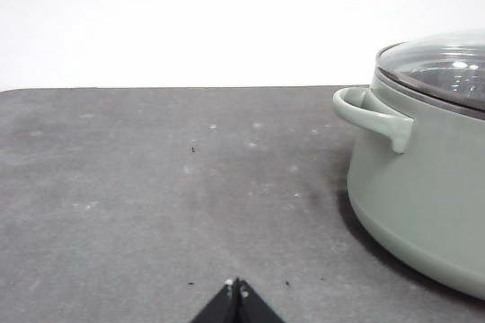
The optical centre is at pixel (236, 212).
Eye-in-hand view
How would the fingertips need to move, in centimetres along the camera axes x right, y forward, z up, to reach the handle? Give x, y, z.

(9.1, 13.5, 8.9)

